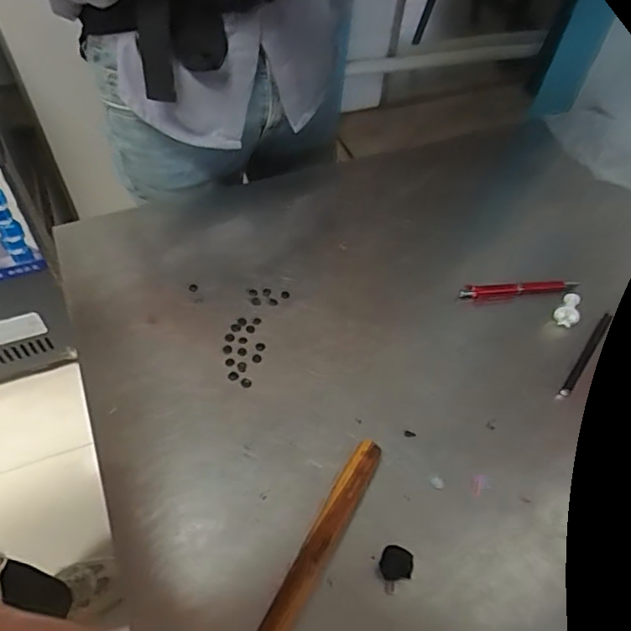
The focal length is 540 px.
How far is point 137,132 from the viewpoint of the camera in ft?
1.904

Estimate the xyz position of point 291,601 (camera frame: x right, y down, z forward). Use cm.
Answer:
(-1.7, 19.9, 37.2)

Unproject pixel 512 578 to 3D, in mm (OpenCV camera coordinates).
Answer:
(149, 199, 404)

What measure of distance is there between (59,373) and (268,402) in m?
0.973

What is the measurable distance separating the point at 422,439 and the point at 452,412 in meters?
0.040

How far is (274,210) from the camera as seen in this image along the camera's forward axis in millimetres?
637

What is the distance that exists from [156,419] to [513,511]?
0.310 m

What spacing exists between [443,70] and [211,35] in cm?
130.3

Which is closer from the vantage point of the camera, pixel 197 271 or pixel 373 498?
pixel 373 498

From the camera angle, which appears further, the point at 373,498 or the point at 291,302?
the point at 291,302

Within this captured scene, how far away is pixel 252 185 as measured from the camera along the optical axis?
25.13 inches

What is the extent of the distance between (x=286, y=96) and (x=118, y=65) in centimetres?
16.9

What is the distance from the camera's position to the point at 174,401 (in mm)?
476

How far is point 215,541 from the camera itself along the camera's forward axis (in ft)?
1.352

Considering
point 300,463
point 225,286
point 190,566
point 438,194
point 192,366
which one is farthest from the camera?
point 438,194

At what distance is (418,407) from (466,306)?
131mm

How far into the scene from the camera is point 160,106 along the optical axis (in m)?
0.539

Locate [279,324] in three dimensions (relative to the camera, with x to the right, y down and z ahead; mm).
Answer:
(-35, 9, 526)

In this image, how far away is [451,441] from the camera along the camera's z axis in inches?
18.38

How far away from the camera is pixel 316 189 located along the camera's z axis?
64.3cm

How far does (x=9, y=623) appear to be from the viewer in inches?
6.46

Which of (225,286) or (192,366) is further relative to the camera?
(225,286)

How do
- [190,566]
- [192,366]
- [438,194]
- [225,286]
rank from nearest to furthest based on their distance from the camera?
[190,566]
[192,366]
[225,286]
[438,194]
